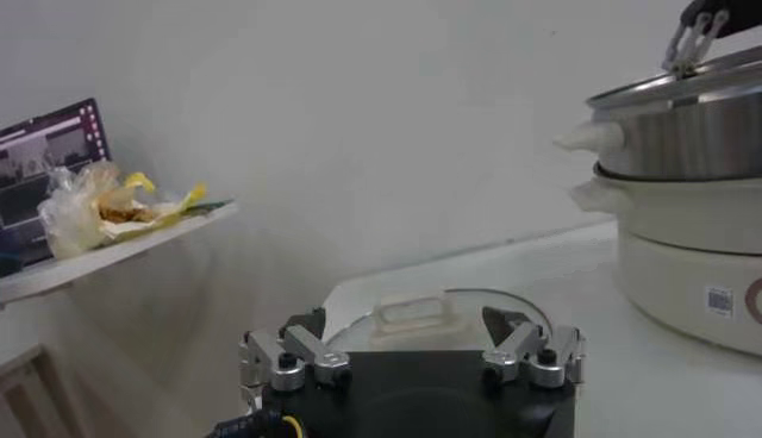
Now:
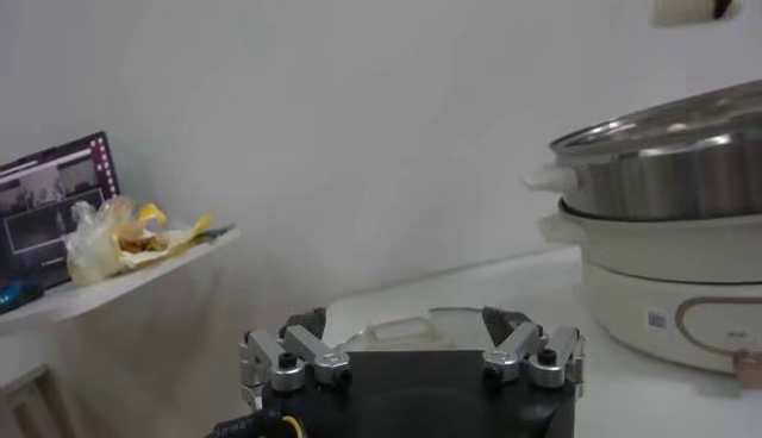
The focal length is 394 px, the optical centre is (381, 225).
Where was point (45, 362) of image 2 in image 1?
[42, 342]
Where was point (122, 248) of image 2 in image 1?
[102, 217]
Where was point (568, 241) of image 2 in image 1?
[608, 210]
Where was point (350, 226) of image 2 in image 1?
[356, 203]
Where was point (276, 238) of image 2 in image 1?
[278, 215]
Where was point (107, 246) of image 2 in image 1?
[87, 215]
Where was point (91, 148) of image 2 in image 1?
[80, 116]
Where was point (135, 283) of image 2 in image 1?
[118, 256]
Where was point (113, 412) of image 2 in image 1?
[112, 395]
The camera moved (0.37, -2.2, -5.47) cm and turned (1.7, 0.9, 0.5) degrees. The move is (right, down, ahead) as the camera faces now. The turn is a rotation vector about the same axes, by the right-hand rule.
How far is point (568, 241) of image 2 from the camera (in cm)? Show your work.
Same point in image 1: (608, 210)
Lens distortion: small
With the camera's turn undone = (608, 210) rotated by (-1.7, -0.9, -0.5) degrees = (600, 220)
Parallax in x = 600 − 568 = 32 px
Pixels from centre = 600 − 381 = 219 px
Depth = (focal length × move right − pixels from centre × move ahead) / parallax = (394 × 0.37 − 219 × (-5.47)) / 32 = (145.78 − (-1197.93)) / 32 = 1343.71 / 32 = 42.0 cm
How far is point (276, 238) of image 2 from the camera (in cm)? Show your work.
Same point in image 1: (278, 215)
Lens distortion: small
With the camera's turn undone = (278, 215) rotated by (-1.7, -0.9, -0.5) degrees = (271, 228)
Parallax in y = 228 − 238 = -10 px
Pixels from centre = 228 − 225 = 3 px
Depth = (focal length × move down − pixels from centre × move ahead) / parallax = (394 × (-2.2) − 3 × (-5.47)) / (-10) = (-866.8 − (-16.41)) / (-10) = -850.39 / (-10) = 85.0 cm
